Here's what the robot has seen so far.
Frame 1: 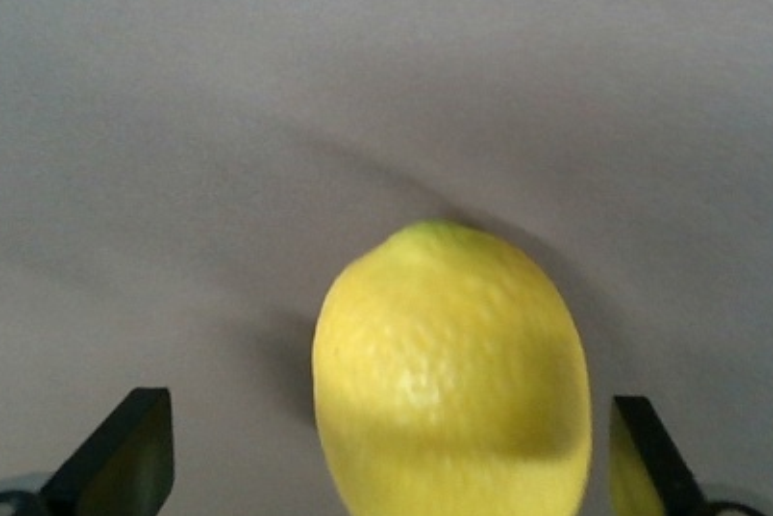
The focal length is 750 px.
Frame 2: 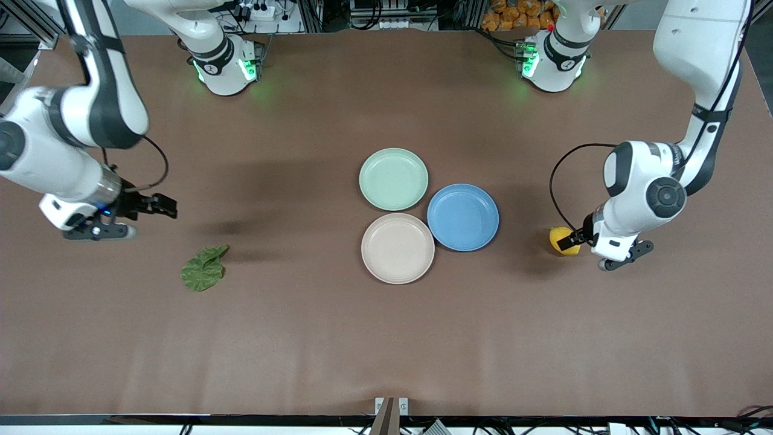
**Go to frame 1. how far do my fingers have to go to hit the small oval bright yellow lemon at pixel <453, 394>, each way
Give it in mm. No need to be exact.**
Right: 13 millimetres, up: 18 millimetres, back: 21 millimetres

